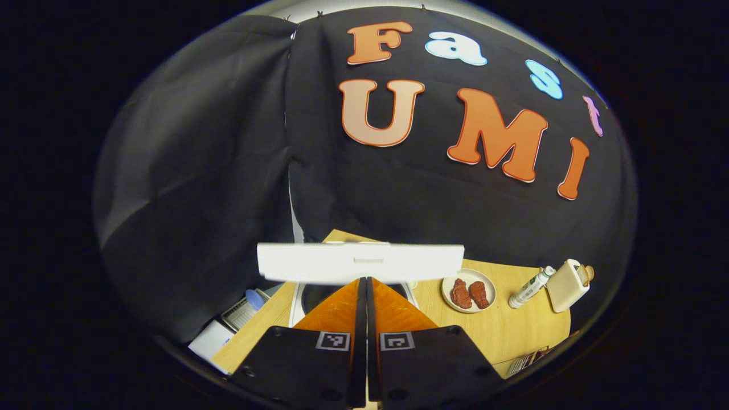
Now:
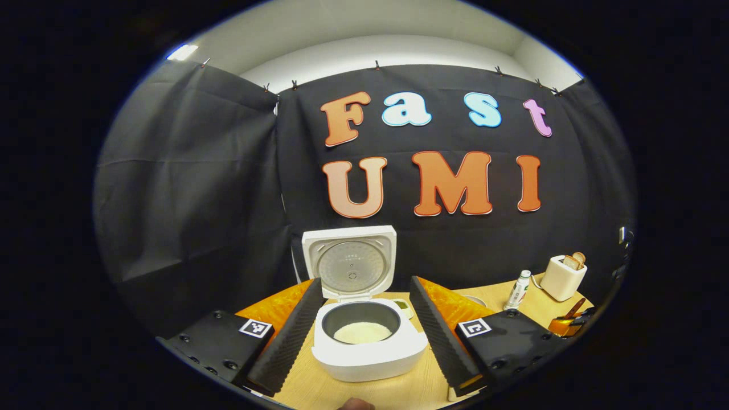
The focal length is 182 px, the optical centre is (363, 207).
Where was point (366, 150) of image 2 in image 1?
[399, 73]
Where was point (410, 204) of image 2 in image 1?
[444, 142]
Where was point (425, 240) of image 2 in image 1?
[451, 190]
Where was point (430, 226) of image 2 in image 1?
[461, 176]
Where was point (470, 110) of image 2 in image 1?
[532, 73]
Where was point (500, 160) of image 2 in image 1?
[554, 132]
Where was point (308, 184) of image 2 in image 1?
[319, 105]
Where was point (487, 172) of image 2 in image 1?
[541, 138]
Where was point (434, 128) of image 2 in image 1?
[489, 72]
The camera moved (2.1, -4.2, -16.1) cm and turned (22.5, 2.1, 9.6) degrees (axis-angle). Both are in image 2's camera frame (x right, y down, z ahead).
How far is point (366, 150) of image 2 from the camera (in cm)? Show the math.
Same point in image 1: (399, 73)
Lens distortion: too large to triangulate
Depth by eye ≈ 80.3 cm
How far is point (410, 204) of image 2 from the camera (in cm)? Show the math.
Same point in image 1: (444, 142)
Lens distortion: too large to triangulate
Depth by eye ≈ 75.3 cm
